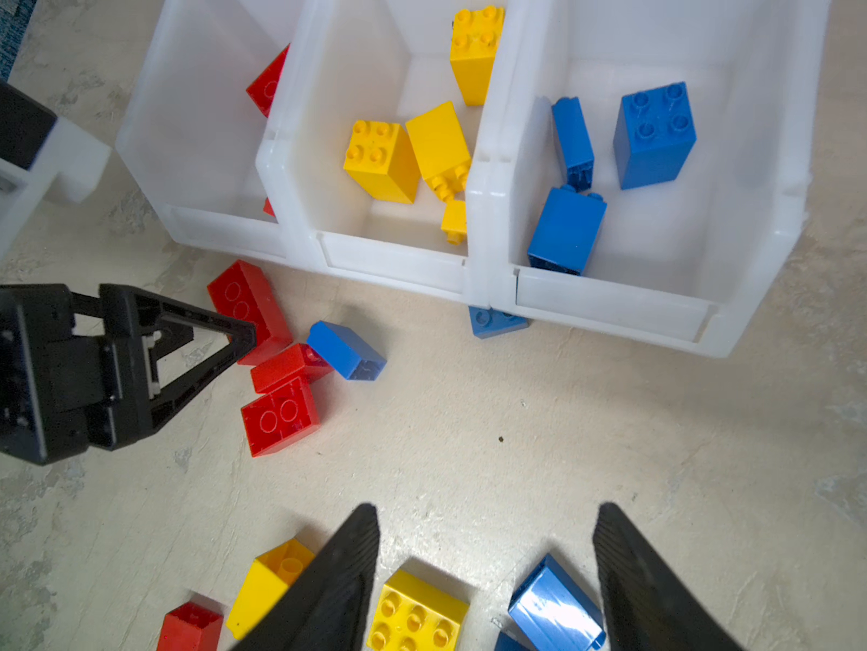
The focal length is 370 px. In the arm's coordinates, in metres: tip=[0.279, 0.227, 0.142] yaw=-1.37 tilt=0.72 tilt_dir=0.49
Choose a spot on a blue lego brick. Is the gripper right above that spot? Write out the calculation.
Blue lego brick: pixel (653, 141)
Spot straight below the gripper: (536, 459)
Gap right in the picture ≈ 0.071 m
Gap up in the picture ≈ 0.153 m
Picture right, in the arm's axes = (cos(yaw), sin(yaw)) = (cos(-1.37), sin(-1.37)) = (0.199, -0.980)
Picture up, in the arm's axes = (-sin(yaw), cos(yaw)) = (0.980, 0.199)
Move = gap right × picture right + gap up × picture up = 0.071 × (0.199, -0.980) + 0.153 × (0.980, 0.199) = (0.164, -0.039) m
New position = tip + move = (0.279, 0.227) + (0.164, -0.039) = (0.443, 0.188) m
Distance to move = √(0.164² + (-0.039)²) = 0.169 m
Lined up (within 0.02 m)? 0.169 ≥ 0.02, so no
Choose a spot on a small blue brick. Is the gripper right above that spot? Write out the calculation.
Small blue brick: pixel (332, 340)
Spot straight below the gripper: (536, 459)
Gap right in the picture ≈ -0.118 m
Gap up in the picture ≈ 0.066 m
Picture right, in the arm's axes = (cos(yaw), sin(yaw)) = (cos(-1.37), sin(-1.37)) = (0.199, -0.980)
Picture up, in the arm's axes = (-sin(yaw), cos(yaw)) = (0.980, 0.199)
Move = gap right × picture right + gap up × picture up = -0.118 × (0.199, -0.980) + 0.066 × (0.980, 0.199) = (0.041, 0.129) m
New position = tip + move = (0.279, 0.227) + (0.041, 0.129) = (0.320, 0.356) m
Distance to move = √(0.041² + 0.129²) = 0.135 m
Lined up (within 0.02 m)? 0.135 ≥ 0.02, so no
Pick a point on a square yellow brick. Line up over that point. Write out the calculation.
Square yellow brick: pixel (379, 154)
Spot straight below the gripper: (536, 459)
Gap right in the picture ≈ -0.082 m
Gap up in the picture ≈ 0.167 m
Picture right, in the arm's axes = (cos(yaw), sin(yaw)) = (cos(-1.37), sin(-1.37)) = (0.199, -0.980)
Picture up, in the arm's axes = (-sin(yaw), cos(yaw)) = (0.980, 0.199)
Move = gap right × picture right + gap up × picture up = -0.082 × (0.199, -0.980) + 0.167 × (0.980, 0.199) = (0.147, 0.114) m
New position = tip + move = (0.279, 0.227) + (0.147, 0.114) = (0.426, 0.341) m
Distance to move = √(0.147² + 0.114²) = 0.186 m
Lined up before the move (within 0.02 m)? 0.186 ≥ 0.02, so no
